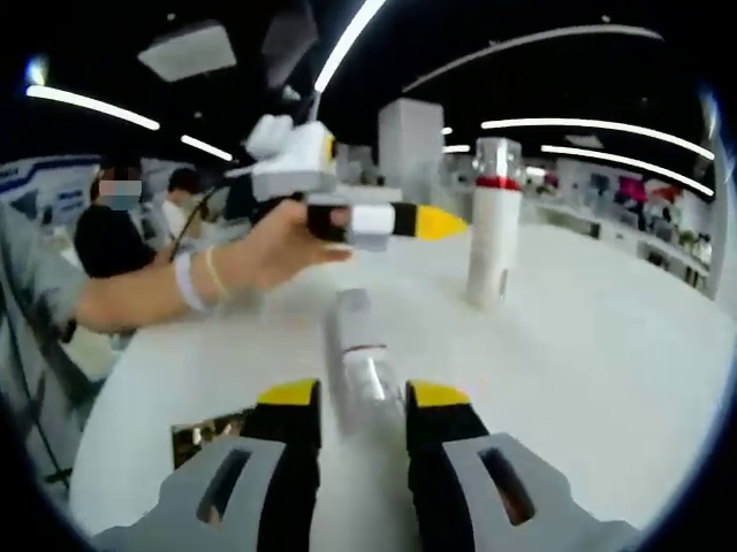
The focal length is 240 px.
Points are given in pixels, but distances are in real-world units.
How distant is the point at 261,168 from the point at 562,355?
29.8cm

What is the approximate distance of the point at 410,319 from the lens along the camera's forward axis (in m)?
0.217

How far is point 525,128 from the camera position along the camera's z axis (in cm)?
341.0

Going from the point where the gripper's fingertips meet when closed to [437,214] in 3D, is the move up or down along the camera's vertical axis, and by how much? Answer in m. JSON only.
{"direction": "up", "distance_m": 0.105}

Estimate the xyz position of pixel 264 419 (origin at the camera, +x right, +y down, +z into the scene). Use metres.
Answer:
(-0.034, 0.049, 0.068)

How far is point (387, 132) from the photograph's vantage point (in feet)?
13.492

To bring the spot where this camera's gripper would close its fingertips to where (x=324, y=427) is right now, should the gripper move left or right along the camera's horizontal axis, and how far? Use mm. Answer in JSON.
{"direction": "left", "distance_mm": 34}

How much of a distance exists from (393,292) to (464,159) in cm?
515.5

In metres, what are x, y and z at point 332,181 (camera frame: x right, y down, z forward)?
(-0.031, -0.087, 0.210)

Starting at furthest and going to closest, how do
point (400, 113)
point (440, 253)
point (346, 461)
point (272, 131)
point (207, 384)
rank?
point (400, 113)
point (440, 253)
point (272, 131)
point (207, 384)
point (346, 461)

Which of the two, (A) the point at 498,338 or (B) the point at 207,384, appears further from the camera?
(A) the point at 498,338

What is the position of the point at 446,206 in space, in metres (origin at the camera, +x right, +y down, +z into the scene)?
(1.174, -1.023, 3.347)

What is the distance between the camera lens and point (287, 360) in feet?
0.550

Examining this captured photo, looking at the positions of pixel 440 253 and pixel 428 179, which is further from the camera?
pixel 428 179

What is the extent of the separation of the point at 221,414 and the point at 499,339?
8.39 inches

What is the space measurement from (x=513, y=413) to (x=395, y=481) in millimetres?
80

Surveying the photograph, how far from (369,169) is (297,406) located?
17.071ft

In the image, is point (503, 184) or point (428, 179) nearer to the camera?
point (503, 184)

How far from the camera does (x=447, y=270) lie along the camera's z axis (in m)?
0.324

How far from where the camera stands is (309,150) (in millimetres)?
174

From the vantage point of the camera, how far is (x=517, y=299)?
240mm

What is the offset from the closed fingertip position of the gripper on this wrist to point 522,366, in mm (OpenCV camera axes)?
(105, 12, 19)

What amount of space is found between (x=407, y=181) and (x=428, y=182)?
1.287ft

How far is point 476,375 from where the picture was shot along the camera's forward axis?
5.75 inches

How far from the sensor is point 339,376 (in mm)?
154

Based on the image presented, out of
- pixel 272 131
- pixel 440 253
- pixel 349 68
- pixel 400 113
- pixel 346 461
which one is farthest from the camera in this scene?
pixel 400 113

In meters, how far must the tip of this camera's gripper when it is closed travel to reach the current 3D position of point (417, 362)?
0.045
